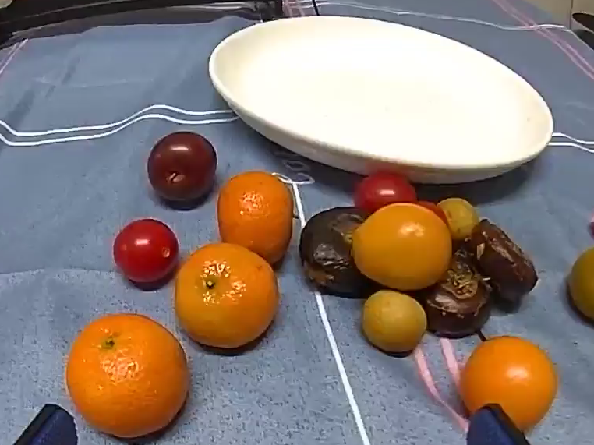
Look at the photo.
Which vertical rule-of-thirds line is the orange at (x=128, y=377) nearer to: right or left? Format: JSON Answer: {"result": "left"}
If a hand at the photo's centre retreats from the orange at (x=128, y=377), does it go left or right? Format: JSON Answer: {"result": "right"}
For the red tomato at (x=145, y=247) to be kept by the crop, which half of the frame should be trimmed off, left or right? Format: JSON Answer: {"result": "right"}
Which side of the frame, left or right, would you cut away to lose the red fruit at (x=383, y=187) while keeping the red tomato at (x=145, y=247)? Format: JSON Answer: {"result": "right"}
